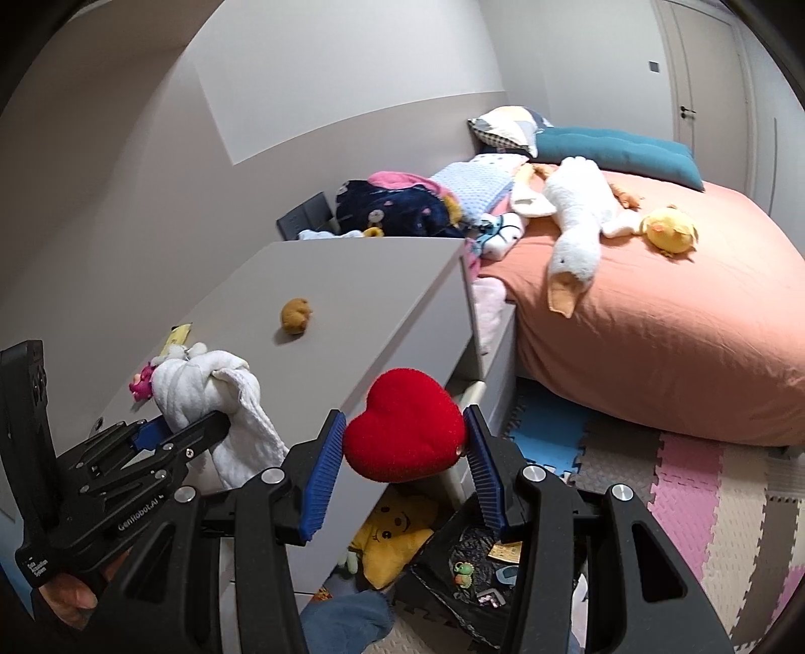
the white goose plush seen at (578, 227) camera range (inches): 29.0
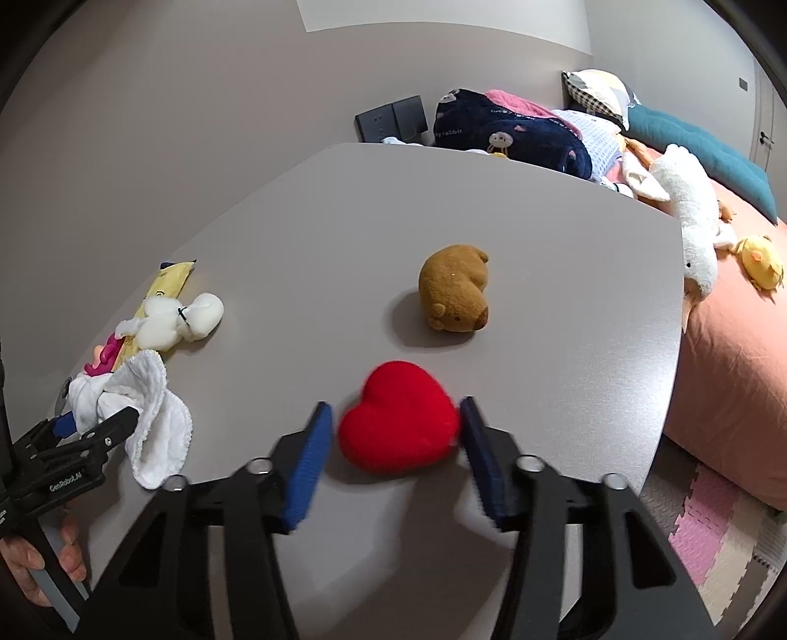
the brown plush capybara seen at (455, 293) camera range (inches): 5.5
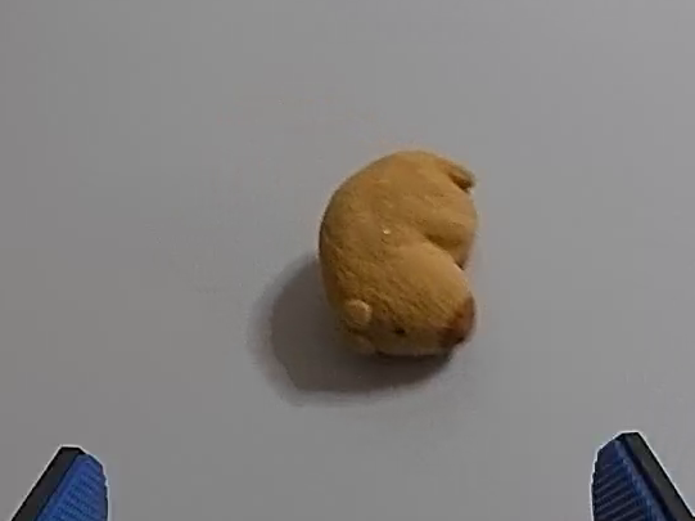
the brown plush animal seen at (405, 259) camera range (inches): 6.5
